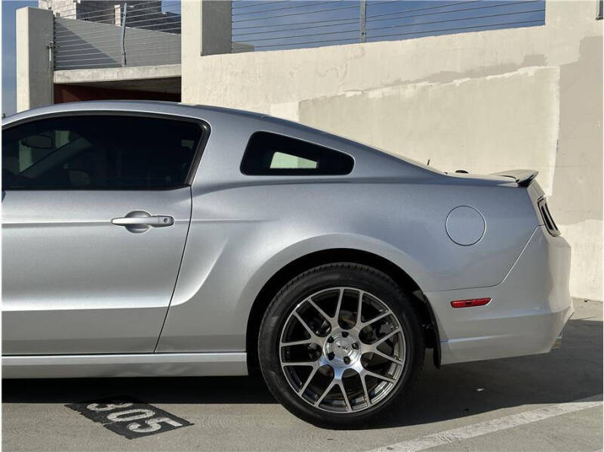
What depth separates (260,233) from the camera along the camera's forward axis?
143 inches

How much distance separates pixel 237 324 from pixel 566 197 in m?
5.21

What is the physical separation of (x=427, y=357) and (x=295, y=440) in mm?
2184

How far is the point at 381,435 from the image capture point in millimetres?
3656

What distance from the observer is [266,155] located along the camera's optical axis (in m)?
3.83

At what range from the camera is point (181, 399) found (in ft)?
13.8

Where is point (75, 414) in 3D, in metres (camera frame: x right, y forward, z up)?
(-1.18, 3.90, -0.98)

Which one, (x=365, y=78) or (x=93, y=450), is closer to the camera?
(x=93, y=450)

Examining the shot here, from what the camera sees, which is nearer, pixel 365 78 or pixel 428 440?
pixel 428 440

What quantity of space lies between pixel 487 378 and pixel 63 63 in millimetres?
13561

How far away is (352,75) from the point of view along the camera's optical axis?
931cm

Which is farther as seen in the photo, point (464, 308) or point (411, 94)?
point (411, 94)

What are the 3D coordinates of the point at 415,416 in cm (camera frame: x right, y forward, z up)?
(61, 398, -101)

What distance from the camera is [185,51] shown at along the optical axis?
1122cm

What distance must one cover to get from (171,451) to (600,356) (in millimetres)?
3516

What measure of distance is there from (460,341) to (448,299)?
8.8 inches

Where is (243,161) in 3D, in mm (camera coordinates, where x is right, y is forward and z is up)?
(-297, 3799, 328)

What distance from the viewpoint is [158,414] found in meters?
3.93

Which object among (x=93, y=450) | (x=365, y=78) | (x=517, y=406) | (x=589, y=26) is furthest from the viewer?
(x=365, y=78)

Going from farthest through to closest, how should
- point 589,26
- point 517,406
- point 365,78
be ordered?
point 365,78 > point 589,26 > point 517,406

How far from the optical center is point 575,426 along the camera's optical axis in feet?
12.7

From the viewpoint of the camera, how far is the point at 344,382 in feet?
12.2

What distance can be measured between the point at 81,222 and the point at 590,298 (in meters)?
5.90
